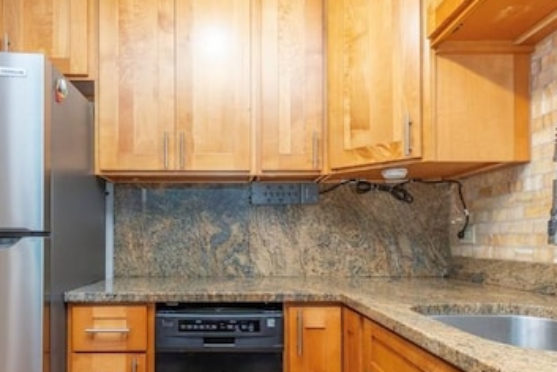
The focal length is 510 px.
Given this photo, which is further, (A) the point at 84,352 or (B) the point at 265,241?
(B) the point at 265,241

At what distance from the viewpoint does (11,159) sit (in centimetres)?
151

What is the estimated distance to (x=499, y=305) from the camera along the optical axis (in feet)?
4.78

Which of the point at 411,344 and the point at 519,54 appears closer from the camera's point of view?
the point at 411,344

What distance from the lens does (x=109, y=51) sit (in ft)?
6.90

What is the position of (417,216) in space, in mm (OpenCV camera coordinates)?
(648, 153, 2441)

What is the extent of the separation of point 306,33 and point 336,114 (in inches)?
14.4

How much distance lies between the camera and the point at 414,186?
2451 mm

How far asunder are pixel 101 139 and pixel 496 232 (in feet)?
5.33

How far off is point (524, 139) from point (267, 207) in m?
1.09

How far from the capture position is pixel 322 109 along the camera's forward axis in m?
2.17

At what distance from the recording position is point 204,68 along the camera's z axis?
6.99 ft

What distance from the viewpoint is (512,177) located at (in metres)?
1.96

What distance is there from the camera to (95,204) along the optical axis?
6.94 ft

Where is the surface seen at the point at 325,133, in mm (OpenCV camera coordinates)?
(191, -213, 2165)

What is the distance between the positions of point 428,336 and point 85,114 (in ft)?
5.21

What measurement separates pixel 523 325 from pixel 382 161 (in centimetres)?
77

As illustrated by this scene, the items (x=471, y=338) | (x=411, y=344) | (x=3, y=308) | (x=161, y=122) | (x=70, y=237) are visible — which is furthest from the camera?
(x=161, y=122)

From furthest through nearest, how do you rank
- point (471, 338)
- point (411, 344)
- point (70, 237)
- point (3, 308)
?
point (70, 237), point (3, 308), point (411, 344), point (471, 338)

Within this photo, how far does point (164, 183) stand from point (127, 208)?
22 centimetres

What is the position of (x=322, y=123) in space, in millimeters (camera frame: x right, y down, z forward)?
(178, -252, 2171)

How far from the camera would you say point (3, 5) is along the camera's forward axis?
6.86 ft

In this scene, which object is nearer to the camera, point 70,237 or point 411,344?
point 411,344
